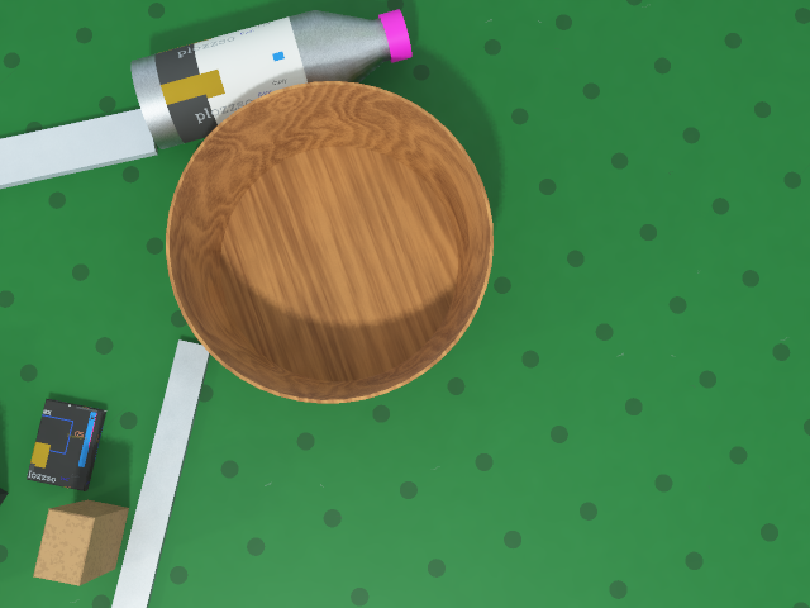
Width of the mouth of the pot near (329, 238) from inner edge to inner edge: 17.8cm
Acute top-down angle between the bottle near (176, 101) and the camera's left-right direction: 16°
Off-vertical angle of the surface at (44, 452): 90°
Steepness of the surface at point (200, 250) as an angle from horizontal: 79°
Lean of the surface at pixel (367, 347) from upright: 90°
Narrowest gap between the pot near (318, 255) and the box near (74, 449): 9.1cm
